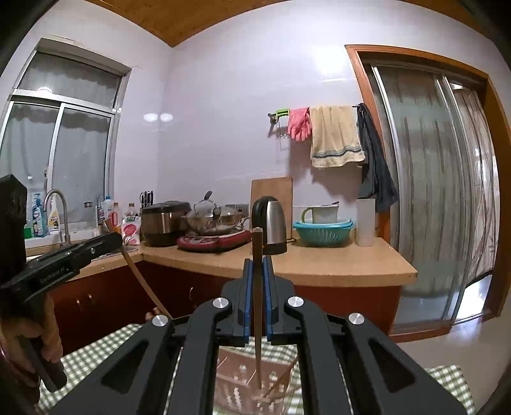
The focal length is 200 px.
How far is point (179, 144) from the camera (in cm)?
143.5
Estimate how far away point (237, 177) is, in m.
1.242
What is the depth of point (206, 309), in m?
0.072
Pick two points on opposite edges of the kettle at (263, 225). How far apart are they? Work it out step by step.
True size ≈ 13.8 cm
Edge pixels: (252, 227), (285, 223)
Size in pixels = √((285 − 252)² + (227 − 223)²) = 33 px
